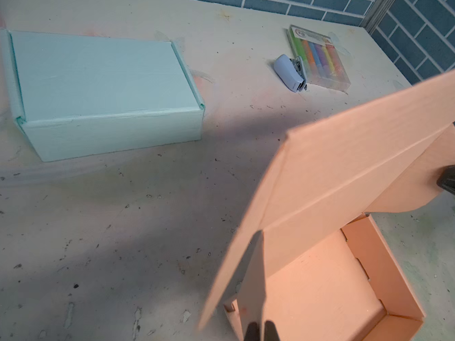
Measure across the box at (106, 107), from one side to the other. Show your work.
Real span ≈ 11.4 cm
Edge pixels: (96, 37), (113, 151)
Apparent span = √((113 − 96)² + (151 − 37)²) = 115 px
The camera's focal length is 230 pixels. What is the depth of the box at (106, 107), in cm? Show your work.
Distance from the camera = focal length × real span ÷ apparent span = 230 × 11.4 ÷ 115 = 22.8 cm
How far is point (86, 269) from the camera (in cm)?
18.5
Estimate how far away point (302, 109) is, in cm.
38.5
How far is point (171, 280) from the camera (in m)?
0.204
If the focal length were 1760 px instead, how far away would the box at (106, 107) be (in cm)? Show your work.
Distance from the camera = focal length × real span ÷ apparent span = 1760 × 11.4 ÷ 115 = 174.5 cm
